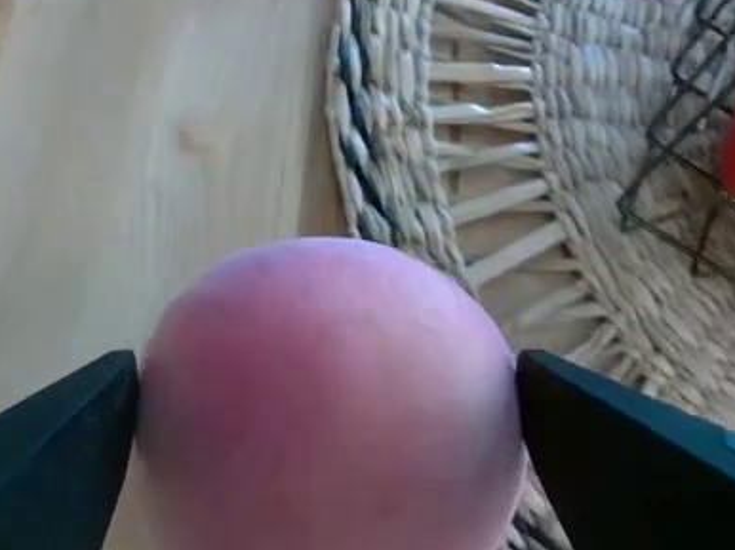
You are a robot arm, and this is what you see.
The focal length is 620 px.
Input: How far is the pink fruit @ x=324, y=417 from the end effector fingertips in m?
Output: 0.019 metres
